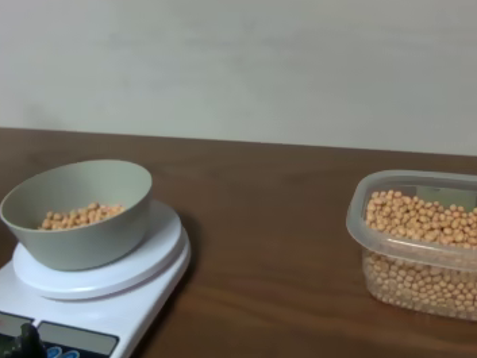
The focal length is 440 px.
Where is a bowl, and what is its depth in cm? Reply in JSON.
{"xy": [112, 183], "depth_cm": 41.0}
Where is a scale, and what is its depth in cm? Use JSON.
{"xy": [91, 308], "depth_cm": 32.8}
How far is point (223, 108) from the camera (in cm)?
64.0
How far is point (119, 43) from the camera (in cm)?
63.3
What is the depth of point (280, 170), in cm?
56.5
